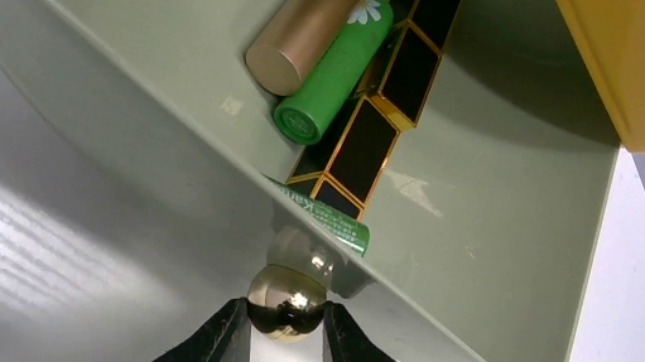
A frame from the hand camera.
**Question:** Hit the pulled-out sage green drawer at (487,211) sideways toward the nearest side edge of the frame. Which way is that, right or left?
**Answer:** right

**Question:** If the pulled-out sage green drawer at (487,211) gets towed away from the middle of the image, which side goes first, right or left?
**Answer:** right

